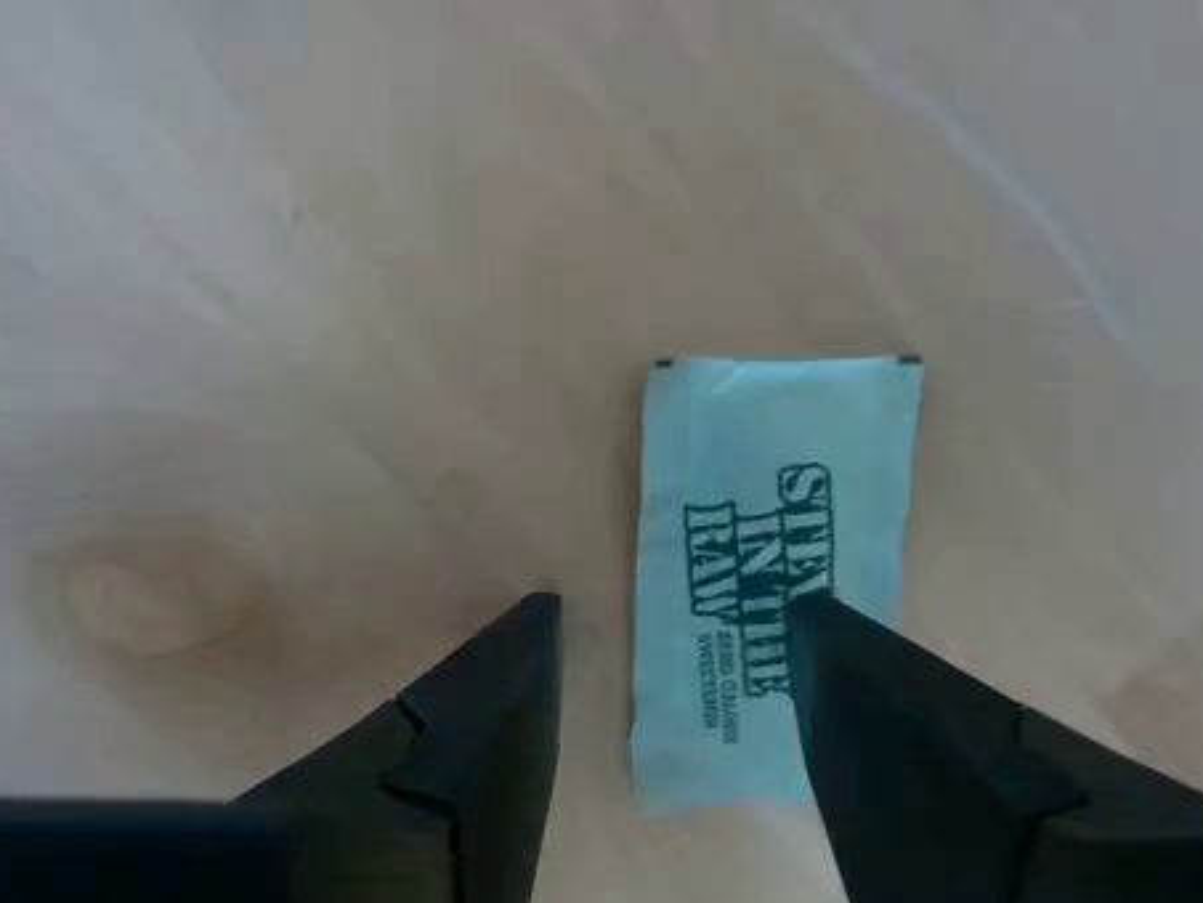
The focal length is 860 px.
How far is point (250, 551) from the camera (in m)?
0.106
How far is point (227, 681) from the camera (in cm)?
10.9
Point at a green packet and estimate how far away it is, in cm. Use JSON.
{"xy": [779, 436], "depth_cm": 10.8}
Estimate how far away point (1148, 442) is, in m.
0.114
